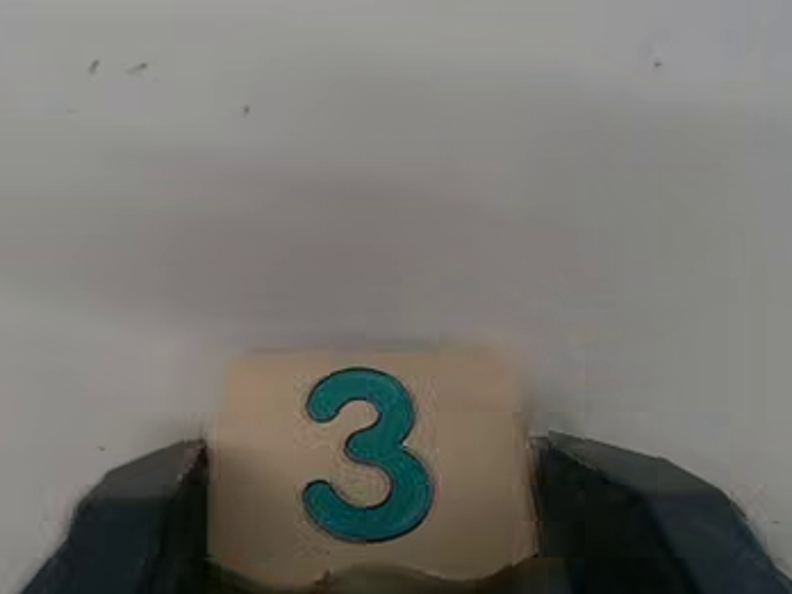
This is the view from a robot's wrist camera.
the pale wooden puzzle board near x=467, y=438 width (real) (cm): 2.4
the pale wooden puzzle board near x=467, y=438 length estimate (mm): 34
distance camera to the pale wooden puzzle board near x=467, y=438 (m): 0.097
